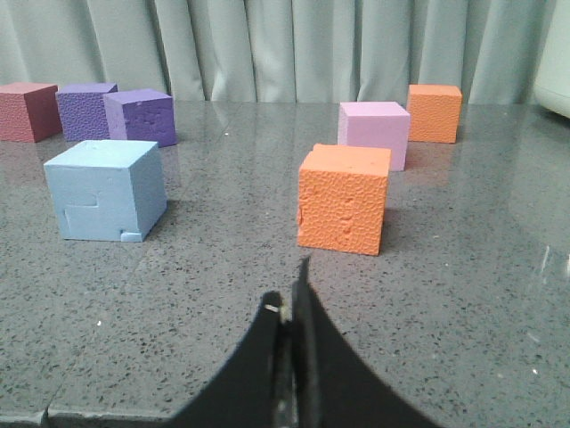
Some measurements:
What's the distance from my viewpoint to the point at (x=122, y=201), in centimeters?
About 31.4cm
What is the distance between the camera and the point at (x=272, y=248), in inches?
About 12.5in
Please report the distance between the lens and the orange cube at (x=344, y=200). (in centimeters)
About 29.6cm
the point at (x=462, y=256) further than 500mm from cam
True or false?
False
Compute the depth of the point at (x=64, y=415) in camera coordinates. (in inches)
About 7.6in
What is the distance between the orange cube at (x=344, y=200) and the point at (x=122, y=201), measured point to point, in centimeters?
About 15.7cm
